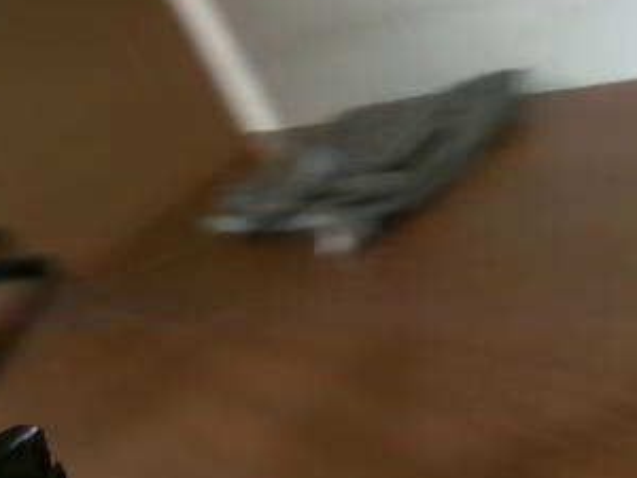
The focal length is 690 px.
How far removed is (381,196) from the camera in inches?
25.00

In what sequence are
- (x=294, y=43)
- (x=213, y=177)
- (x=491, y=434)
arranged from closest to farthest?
(x=491, y=434)
(x=294, y=43)
(x=213, y=177)

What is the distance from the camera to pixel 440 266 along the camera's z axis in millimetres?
530

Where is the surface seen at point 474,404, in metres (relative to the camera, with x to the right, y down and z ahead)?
(0.089, 0.093, 0.385)

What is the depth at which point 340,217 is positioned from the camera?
62.6 centimetres

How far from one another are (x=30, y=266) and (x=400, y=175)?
14.09 inches

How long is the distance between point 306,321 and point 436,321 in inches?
4.91

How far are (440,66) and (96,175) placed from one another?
52.4 centimetres

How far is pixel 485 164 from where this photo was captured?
64.7 cm

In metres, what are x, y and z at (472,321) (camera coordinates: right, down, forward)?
(0.102, 0.054, 0.449)

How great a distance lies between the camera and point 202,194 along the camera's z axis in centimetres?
104.0

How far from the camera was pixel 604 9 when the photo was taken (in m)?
0.62

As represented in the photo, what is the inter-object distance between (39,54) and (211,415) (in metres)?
0.67

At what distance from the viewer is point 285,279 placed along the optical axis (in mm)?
643

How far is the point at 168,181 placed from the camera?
108.9 cm

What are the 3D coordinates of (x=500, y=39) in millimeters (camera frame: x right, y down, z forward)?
(198, -217, 725)

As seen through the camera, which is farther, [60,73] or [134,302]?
[60,73]

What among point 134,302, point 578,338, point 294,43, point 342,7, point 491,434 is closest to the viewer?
point 491,434

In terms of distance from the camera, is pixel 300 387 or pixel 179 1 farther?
pixel 179 1

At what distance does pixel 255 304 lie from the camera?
2.062 feet

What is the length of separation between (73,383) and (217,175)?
48.8 centimetres

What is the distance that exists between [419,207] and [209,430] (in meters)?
0.28

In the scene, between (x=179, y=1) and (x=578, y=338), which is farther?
(x=179, y=1)
